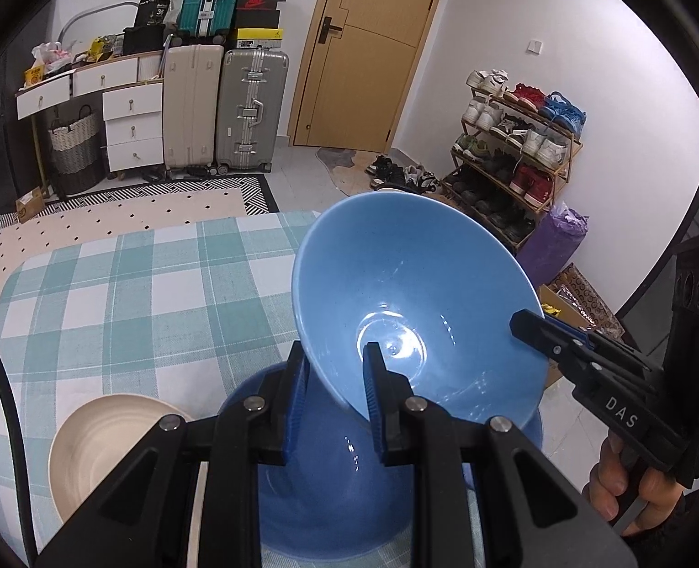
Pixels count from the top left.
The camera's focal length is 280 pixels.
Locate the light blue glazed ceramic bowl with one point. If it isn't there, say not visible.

(x=413, y=287)

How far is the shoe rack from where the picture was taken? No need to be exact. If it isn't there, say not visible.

approximately 142 cm

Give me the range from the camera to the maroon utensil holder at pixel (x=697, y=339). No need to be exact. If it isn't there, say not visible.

not visible

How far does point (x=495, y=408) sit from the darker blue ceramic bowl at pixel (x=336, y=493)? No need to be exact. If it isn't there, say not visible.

approximately 22 cm

